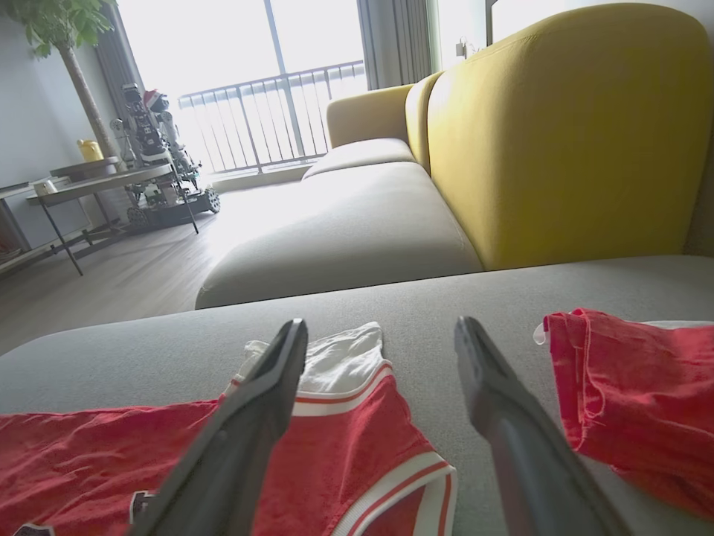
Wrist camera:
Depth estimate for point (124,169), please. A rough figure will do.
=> The camera is 2.7 m from point (124,169).
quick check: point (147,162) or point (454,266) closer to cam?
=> Pretty sure it's point (454,266).
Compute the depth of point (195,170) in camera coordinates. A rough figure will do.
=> Roughly 2.9 m from the viewpoint.
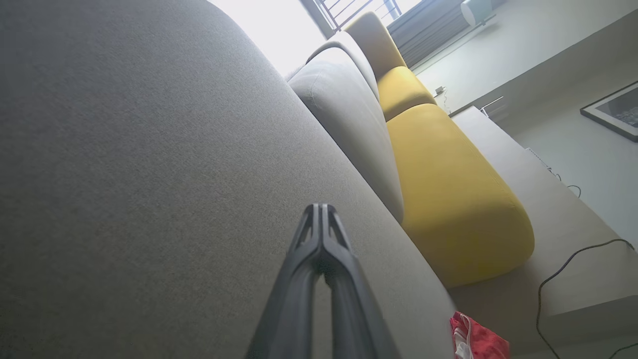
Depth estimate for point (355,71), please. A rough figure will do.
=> The camera is 1.3 m from point (355,71).
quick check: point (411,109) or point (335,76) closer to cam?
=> Pretty sure it's point (335,76).
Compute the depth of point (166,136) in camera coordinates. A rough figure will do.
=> Roughly 0.2 m from the viewpoint.
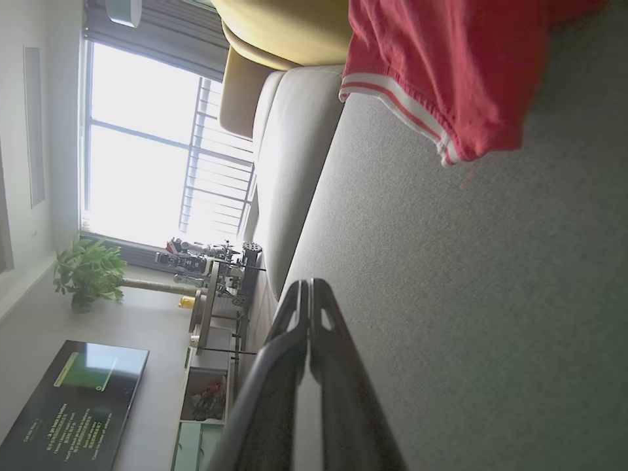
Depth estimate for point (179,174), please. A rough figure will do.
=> The camera is 3.7 m from point (179,174).
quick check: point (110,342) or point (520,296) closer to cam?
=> Pretty sure it's point (520,296).
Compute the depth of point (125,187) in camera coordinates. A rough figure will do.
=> Roughly 3.6 m from the viewpoint.
